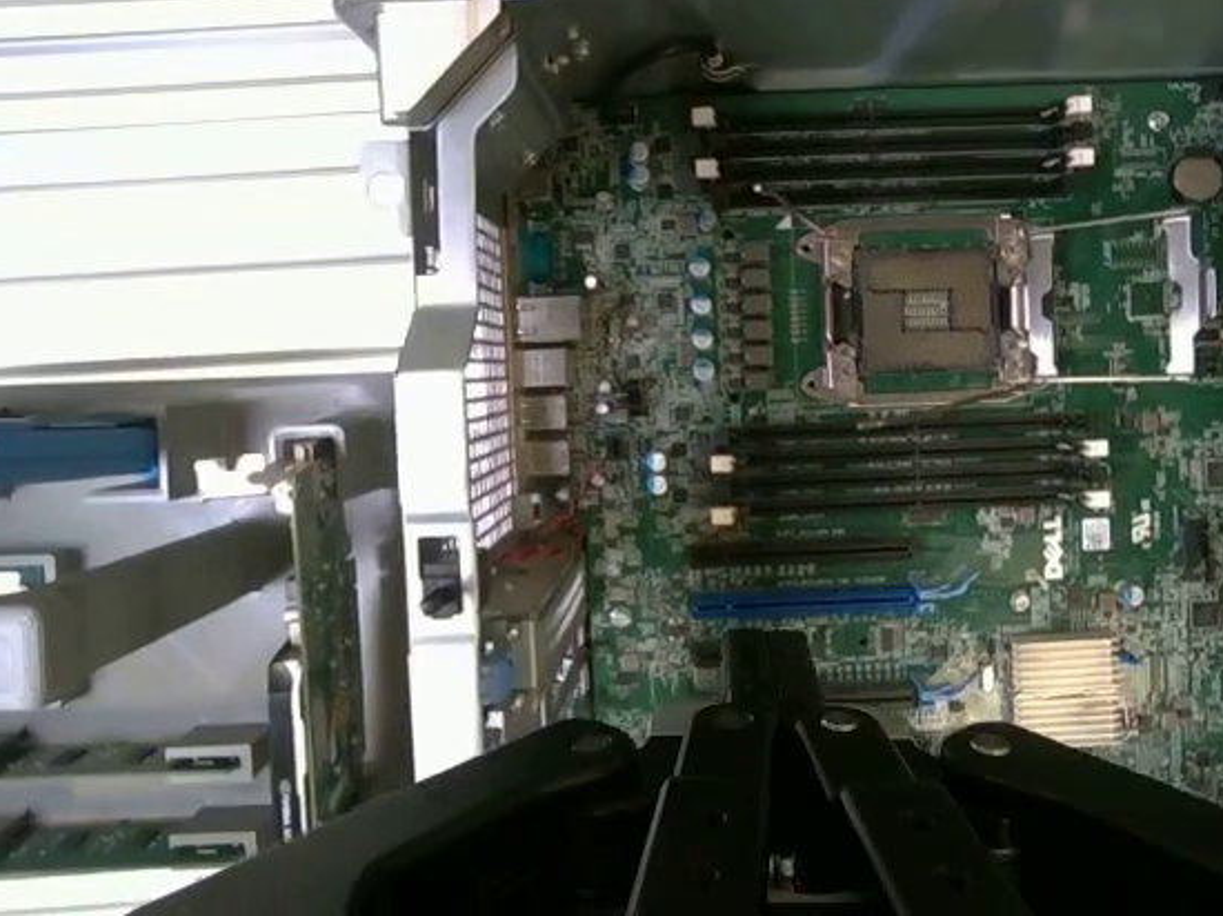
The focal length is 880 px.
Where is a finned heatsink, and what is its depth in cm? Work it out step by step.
Pixel: (1061, 681)
Edge pixels: (1010, 691), (1121, 691)
Apparent span = 1121 - 1010 = 111 px
Physical span: about 4.6 cm
Depth = focal length * physical span / apparent span = 880 * 4.6 / 111 = 36.5 cm
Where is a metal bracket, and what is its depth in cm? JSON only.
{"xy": [287, 750], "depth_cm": 30.0}
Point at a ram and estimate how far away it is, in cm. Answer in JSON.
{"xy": [125, 757], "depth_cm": 36.4}
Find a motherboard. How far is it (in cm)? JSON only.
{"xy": [654, 292], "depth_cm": 35.6}
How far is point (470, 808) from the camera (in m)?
0.087
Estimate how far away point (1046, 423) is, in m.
0.354
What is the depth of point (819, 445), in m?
0.356
